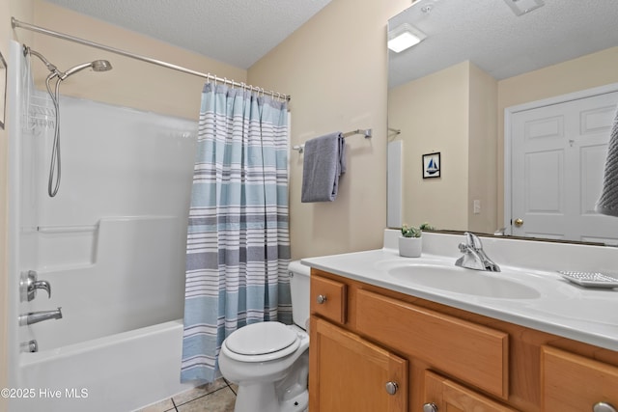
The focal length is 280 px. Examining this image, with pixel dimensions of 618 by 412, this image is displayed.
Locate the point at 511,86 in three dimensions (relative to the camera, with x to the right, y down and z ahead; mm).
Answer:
(758, -449, 1041)

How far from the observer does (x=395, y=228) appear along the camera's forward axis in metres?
1.37

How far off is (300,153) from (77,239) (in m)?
1.54

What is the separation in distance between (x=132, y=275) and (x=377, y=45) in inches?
82.7

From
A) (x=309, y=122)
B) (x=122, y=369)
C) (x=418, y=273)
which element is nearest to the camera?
(x=418, y=273)

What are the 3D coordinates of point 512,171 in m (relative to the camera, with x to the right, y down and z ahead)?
(0.76, -0.13, 1.03)

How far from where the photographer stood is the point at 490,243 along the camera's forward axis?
1.06 m

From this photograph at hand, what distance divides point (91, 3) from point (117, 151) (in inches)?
36.3

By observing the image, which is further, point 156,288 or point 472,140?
point 156,288

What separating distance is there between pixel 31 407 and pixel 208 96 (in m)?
1.70

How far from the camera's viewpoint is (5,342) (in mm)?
1017

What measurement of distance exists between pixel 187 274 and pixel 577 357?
1.61 metres

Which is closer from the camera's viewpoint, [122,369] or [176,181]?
[122,369]

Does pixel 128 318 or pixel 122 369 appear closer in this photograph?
pixel 122 369

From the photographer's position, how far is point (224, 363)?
3.91ft

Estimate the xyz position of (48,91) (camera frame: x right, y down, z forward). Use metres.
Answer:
(-1.48, -0.66, 1.58)

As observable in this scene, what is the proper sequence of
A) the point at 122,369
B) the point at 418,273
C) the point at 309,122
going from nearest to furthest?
the point at 418,273 → the point at 122,369 → the point at 309,122

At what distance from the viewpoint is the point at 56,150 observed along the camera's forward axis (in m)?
1.63

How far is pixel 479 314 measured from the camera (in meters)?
0.60

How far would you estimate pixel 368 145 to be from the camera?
149 cm

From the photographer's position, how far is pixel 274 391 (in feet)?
4.36

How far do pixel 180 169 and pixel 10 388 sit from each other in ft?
4.79

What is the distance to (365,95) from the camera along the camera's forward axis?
1511 mm
